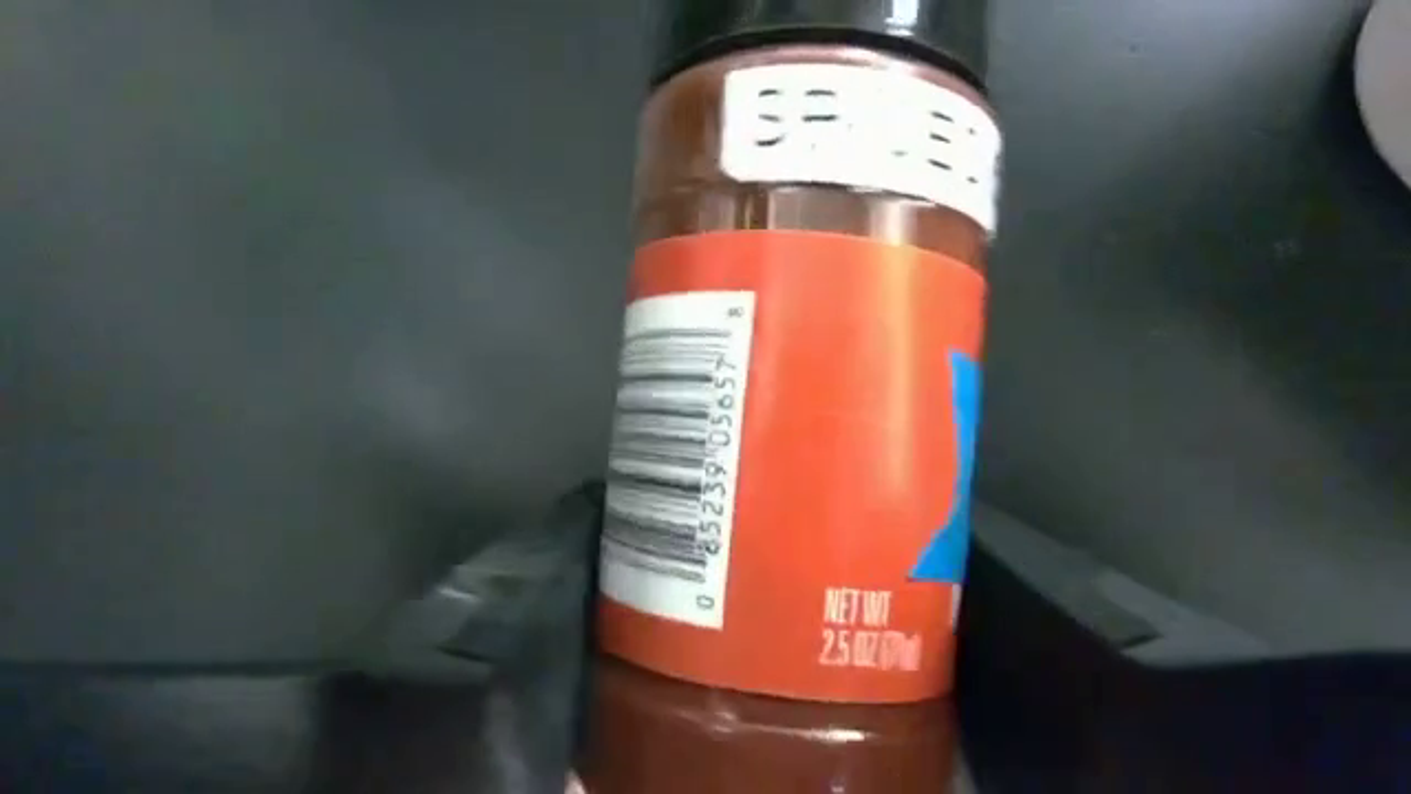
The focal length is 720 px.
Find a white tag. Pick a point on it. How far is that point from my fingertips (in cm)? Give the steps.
Where the fingertips would meet: pixel (771, 511), depth: about 10.9 cm
White tag: pixel (845, 124), depth: about 7.5 cm
Forward = object depth - fingertip depth = 7.5 - 10.9 = -3.4 cm
Right of the fingertips: about 0.5 cm
Down from the fingertips: about -4.6 cm
Straight-line distance = sqrt(forward^2 + right^2 + down^2) = sqrt((-3.4)^2 + 0.5^2 + (-4.6)^2) = 5.7 cm
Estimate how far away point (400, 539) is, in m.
0.118
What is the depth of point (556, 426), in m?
0.118
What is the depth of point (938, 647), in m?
0.077
